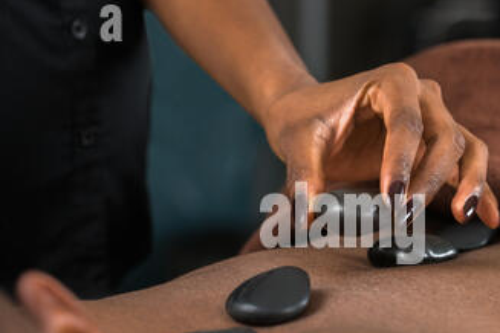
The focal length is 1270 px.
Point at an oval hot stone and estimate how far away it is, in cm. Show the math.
Position in the image: (271, 297)
Endpoints: (227, 310), (309, 284)
Size in pixels = sqrt((309 - 227)^2 + (310 - 284)^2) = 86 px
Physical size: about 5.8 cm
Depth = focal length * physical size / size in pixels = 1270 * 5.8 / 86 = 85.7 cm
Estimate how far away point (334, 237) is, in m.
1.045
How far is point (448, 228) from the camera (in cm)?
107.2
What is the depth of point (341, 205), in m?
1.016
